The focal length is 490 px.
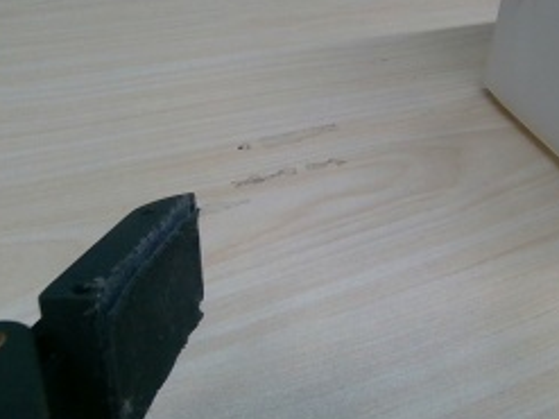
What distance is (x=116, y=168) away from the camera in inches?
9.06

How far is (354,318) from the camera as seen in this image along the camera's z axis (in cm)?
17.3

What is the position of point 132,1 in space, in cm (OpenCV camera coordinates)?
(-10.2, -14.7, 35.3)

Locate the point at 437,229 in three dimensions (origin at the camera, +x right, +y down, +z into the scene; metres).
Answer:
(0.066, 0.009, 0.199)

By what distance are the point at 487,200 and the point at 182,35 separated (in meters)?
0.217

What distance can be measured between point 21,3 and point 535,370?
37.8 centimetres

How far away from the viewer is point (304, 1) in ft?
1.155

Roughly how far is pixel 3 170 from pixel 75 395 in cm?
18.9

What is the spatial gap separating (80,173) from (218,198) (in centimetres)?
6.4

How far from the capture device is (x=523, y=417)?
146 millimetres

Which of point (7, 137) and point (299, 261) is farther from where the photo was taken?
point (7, 137)

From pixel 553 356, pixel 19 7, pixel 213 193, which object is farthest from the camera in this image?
pixel 19 7

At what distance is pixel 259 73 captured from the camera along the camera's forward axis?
284 millimetres

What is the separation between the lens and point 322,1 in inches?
13.86

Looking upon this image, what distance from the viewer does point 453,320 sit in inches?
6.69

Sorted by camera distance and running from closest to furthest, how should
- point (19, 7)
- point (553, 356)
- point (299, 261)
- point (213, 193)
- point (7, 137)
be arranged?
point (553, 356), point (299, 261), point (213, 193), point (7, 137), point (19, 7)

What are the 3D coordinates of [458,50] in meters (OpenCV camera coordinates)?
(0.115, -0.102, 0.300)

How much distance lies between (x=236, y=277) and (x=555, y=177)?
15.5 cm

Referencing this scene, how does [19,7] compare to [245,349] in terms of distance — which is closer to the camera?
[245,349]

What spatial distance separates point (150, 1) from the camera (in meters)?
0.353

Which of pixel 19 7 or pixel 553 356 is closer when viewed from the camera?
pixel 553 356

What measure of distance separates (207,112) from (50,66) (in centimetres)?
10.2

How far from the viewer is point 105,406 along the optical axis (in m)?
0.071
